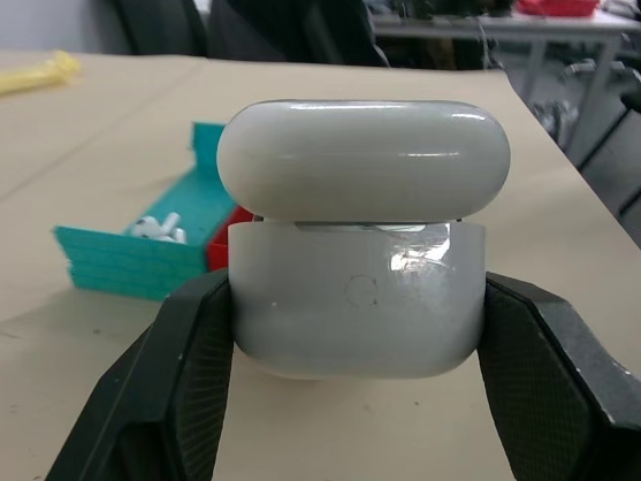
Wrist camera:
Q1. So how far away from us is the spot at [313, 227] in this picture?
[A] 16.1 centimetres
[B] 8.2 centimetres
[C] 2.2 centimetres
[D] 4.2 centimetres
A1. [B]

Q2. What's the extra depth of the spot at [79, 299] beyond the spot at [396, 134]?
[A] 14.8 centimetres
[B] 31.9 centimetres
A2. [A]

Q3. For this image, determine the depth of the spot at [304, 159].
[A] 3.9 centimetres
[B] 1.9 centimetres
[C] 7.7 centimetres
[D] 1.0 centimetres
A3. [C]

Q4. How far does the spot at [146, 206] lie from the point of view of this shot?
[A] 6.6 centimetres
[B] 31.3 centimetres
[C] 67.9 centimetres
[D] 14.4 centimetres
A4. [B]

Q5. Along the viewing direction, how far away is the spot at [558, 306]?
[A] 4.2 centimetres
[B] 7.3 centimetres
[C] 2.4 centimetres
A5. [B]

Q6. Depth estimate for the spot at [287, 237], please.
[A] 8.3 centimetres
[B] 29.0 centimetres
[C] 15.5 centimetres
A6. [A]

